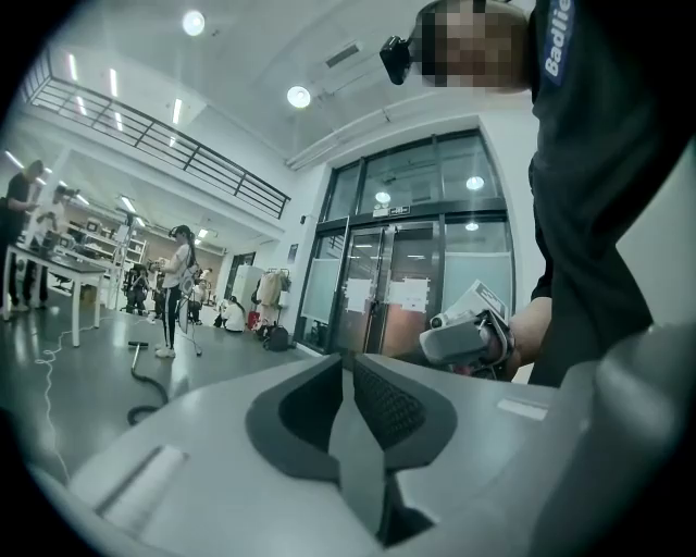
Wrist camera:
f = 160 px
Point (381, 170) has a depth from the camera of 3305 mm.
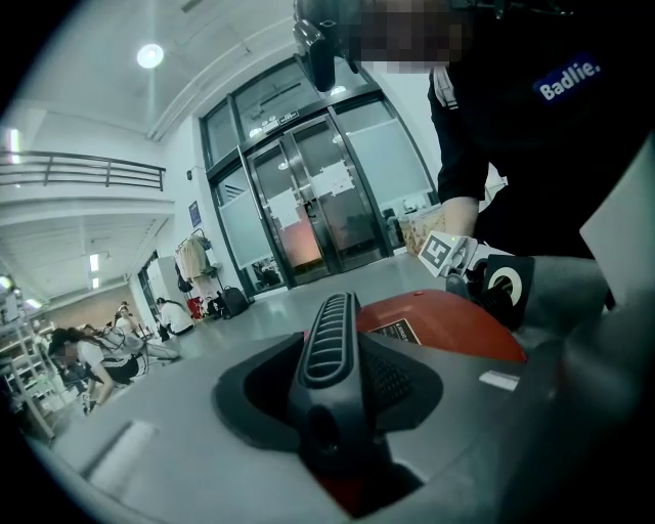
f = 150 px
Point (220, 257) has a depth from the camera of 2423 mm.
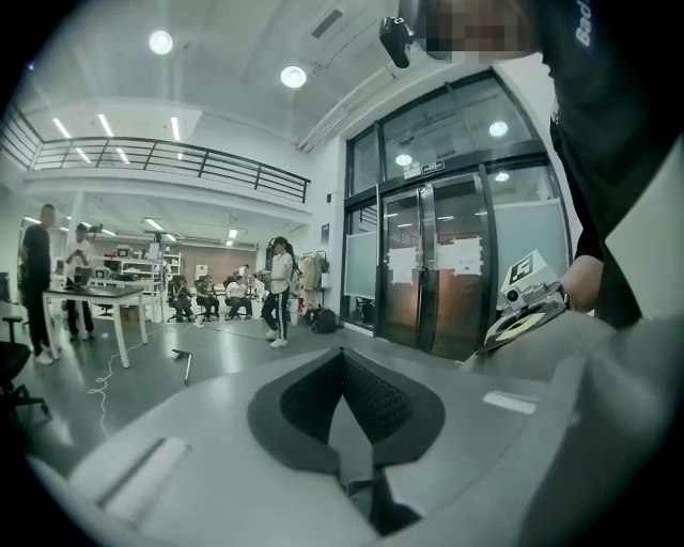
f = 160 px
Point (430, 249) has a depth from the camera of 2120 mm.
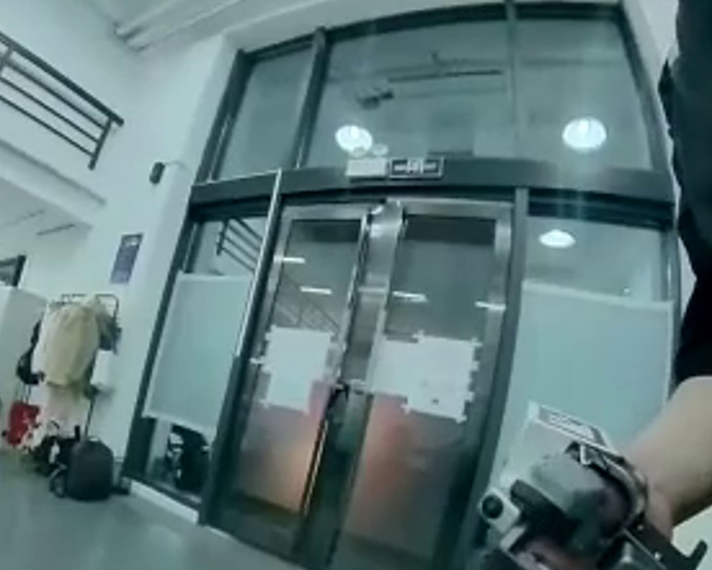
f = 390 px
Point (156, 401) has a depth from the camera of 2843 mm.
